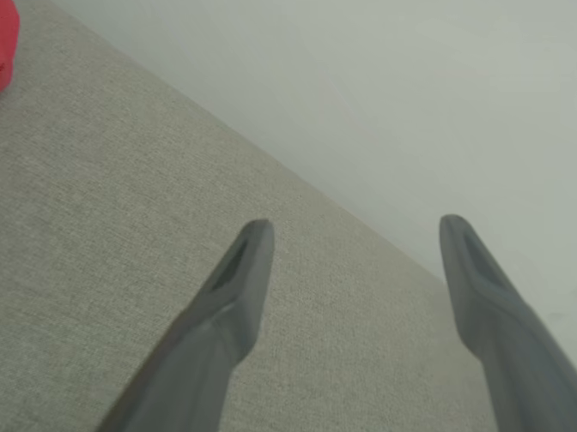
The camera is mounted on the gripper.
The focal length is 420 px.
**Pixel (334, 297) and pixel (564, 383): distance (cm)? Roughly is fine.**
30

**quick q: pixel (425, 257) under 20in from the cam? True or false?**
false

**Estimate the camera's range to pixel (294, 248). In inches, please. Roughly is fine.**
14

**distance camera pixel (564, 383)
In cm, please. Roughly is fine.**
6

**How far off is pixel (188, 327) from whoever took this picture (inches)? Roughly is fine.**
3

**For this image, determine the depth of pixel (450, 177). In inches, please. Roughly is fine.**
26

